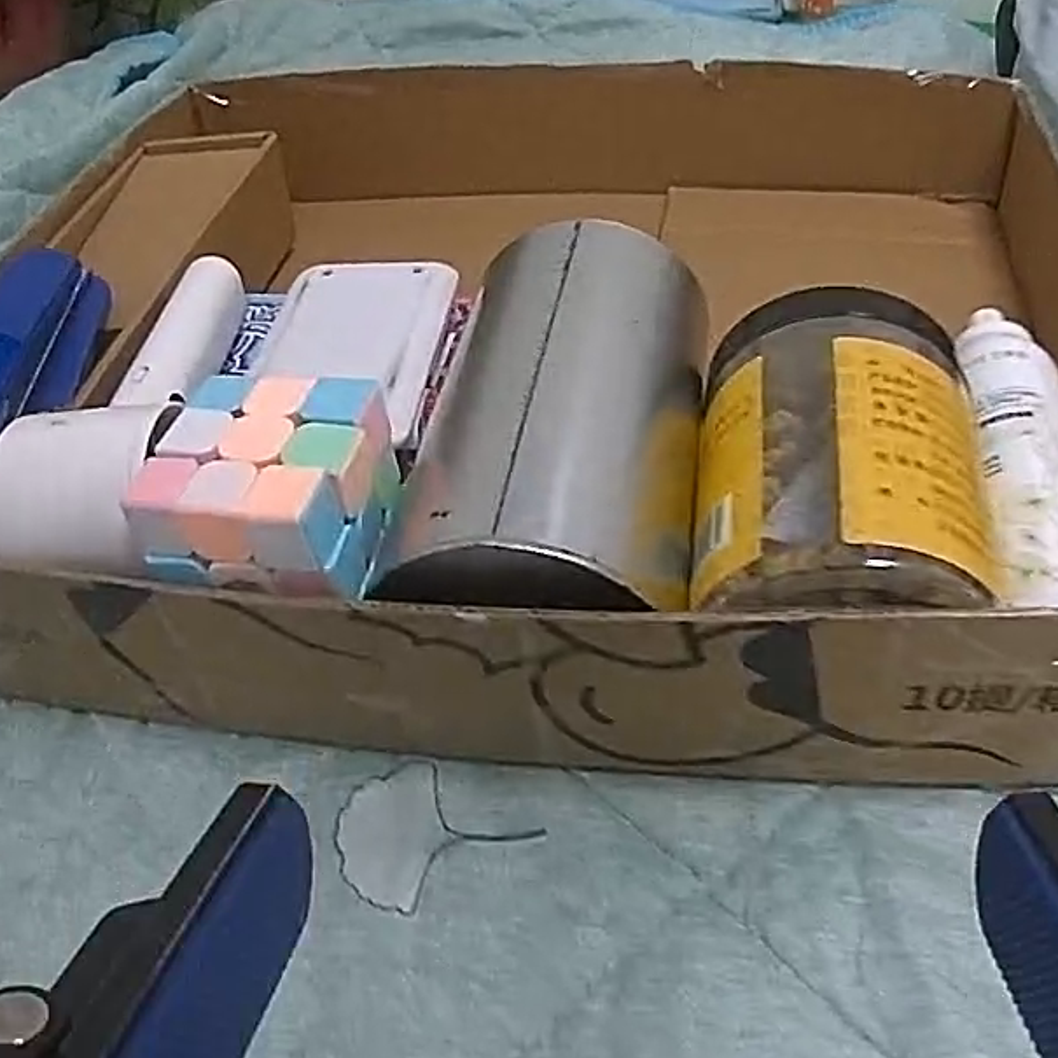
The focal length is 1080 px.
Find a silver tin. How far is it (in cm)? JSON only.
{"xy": [562, 417], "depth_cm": 28.2}
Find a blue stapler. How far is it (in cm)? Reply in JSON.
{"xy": [11, 366], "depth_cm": 31.2}
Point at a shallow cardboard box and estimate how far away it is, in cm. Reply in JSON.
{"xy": [546, 681], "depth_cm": 27.1}
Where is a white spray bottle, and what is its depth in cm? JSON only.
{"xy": [1036, 450], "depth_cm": 32.0}
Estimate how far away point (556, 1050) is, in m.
0.24
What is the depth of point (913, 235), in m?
0.51
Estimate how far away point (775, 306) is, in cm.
32.1
